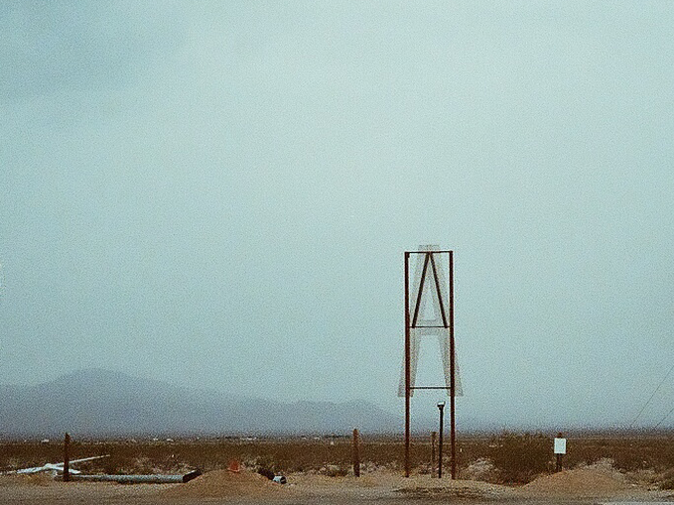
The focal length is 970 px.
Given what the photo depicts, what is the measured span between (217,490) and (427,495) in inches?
221

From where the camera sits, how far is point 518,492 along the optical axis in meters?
27.3

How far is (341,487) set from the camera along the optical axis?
1147 inches

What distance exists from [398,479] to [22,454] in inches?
1638

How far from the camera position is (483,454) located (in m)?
53.5

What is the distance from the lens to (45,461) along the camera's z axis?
53.3 m

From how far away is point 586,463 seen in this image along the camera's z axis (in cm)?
5406

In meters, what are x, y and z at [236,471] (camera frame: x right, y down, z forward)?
(-2.72, 6.05, 26.61)

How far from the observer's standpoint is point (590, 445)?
77.5 meters

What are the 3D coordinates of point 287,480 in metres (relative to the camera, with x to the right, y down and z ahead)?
(-1.78, 8.42, 35.50)

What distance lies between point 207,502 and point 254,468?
16.5 meters

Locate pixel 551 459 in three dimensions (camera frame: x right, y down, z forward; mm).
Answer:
(9893, 9595, 43780)

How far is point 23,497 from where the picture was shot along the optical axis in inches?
1022

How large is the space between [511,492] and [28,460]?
37020mm

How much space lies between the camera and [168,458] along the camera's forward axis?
189 ft

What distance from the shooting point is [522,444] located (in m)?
44.6

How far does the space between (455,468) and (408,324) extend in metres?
4.73
